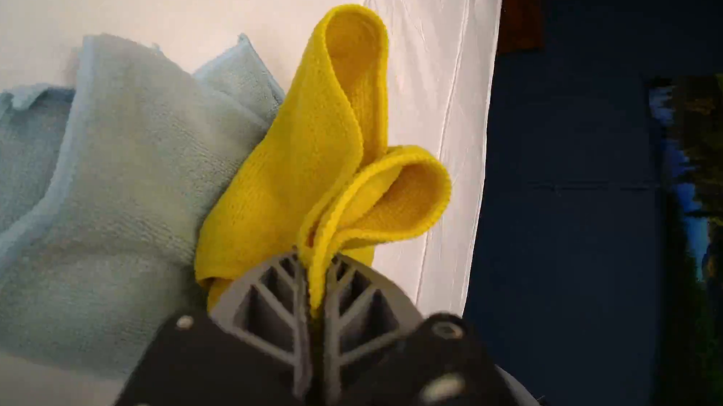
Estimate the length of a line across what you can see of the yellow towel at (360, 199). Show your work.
Actual size ≈ 7.3 cm
Endpoints: (260, 142), (421, 234)
Size in the image = √((421 − 260)² + (234 − 142)²) = 185 px
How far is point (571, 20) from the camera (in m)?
1.419
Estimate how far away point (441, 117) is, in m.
0.456
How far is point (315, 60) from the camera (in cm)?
12.4
